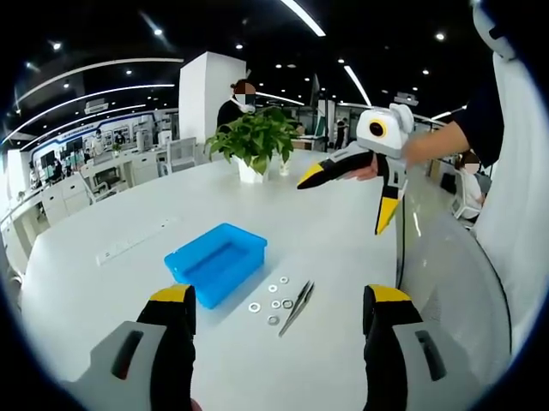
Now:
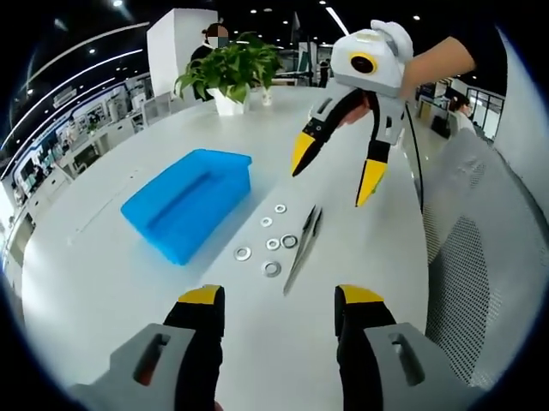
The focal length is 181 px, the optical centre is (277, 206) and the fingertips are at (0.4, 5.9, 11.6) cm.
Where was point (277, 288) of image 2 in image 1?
[275, 333]
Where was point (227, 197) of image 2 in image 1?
[247, 268]
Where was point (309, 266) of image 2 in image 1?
[299, 321]
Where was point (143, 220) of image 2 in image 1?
[180, 270]
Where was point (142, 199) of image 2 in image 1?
[181, 254]
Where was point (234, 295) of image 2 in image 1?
[246, 334]
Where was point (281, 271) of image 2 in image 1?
[279, 322]
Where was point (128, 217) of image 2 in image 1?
[168, 266]
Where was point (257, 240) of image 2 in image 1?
[265, 300]
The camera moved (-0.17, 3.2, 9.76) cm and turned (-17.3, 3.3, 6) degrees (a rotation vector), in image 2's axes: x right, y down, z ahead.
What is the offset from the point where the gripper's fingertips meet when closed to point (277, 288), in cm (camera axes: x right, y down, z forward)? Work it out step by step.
In image 1: (275, 333)
Lens distortion: too large to triangulate
Estimated depth ≈ 15.8 cm
Right of the camera ≈ 0.0 cm
Down from the camera ≈ 7.8 cm
Offset = (right, down, depth) - fingertips = (0.0, 7.8, 15.8) - (0.4, 5.9, 11.6) = (-0.4, 1.9, 4.2) cm
Between the fingers? no
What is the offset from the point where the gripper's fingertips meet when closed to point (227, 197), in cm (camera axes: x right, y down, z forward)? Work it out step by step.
In image 1: (247, 268)
Lens distortion: too large to triangulate
Estimated depth ≈ 22.3 cm
Right of the camera = (x - centre x) · depth / focal length = (227 - 277) · 22.3 / 181 = -6.2 cm
Down from the camera = (y - centre y) · depth / focal length = (197 - 206) · 22.3 / 181 = -1.1 cm
Offset = (right, down, depth) - fingertips = (-6.2, -1.1, 22.3) - (0.4, 5.9, 11.6) = (-6.6, -7.0, 10.7) cm
Between the fingers? no
